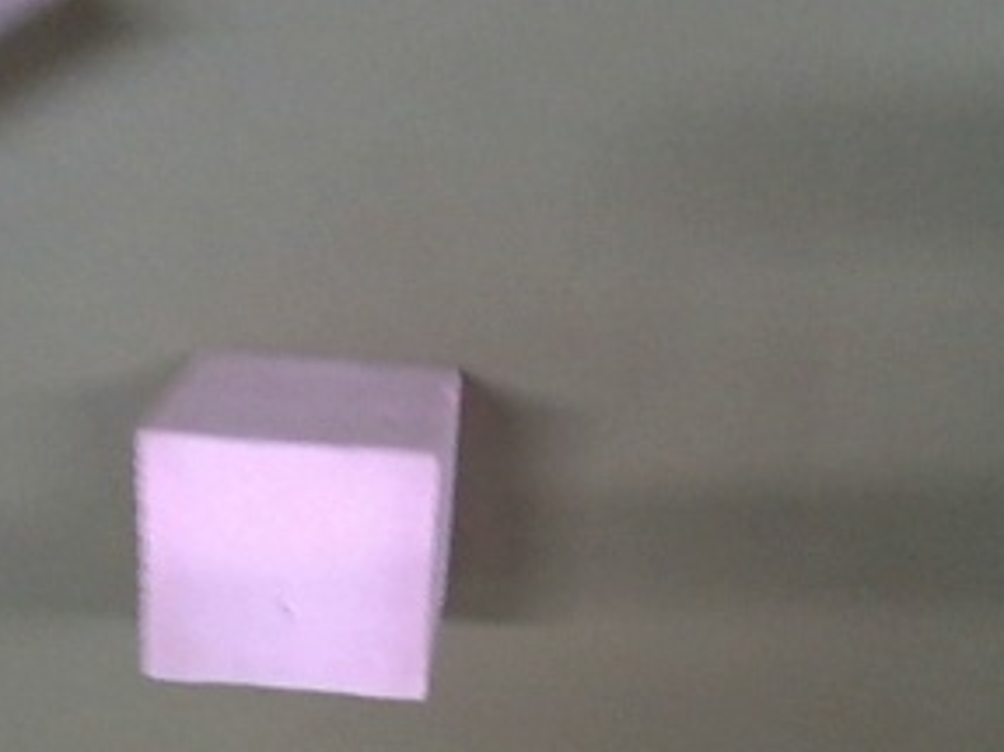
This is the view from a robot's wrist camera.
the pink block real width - 7 centimeters
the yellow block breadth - Not in the image
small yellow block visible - No
